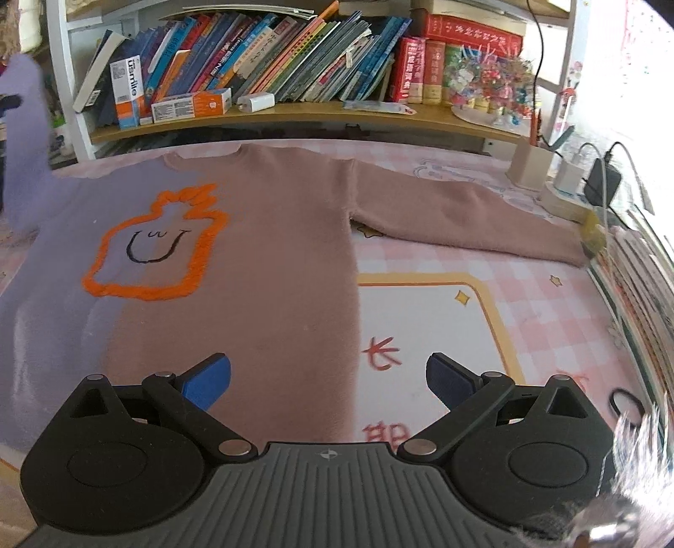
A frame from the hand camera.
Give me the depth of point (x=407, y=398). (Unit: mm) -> The camera is 183 mm from point (x=407, y=398).
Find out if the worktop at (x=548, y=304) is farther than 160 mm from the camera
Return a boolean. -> True
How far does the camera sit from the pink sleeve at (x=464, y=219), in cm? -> I'd estimate 30.8 cm.
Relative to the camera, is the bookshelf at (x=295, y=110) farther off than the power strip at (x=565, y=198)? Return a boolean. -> True
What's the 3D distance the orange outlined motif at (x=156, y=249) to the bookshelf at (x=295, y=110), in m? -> roughly 0.347 m
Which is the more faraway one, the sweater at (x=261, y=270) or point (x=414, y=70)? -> point (x=414, y=70)
